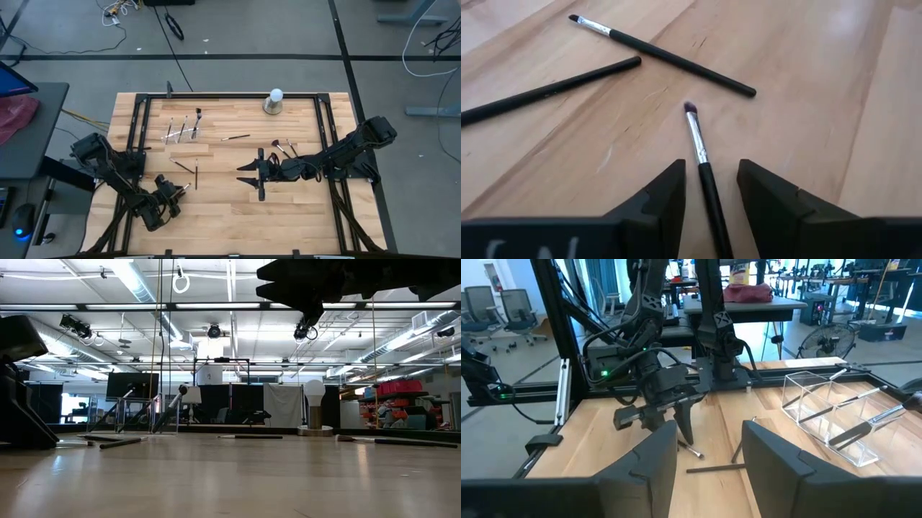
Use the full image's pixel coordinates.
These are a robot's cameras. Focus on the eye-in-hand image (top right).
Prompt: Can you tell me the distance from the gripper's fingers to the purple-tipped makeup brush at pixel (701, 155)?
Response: 10 mm.

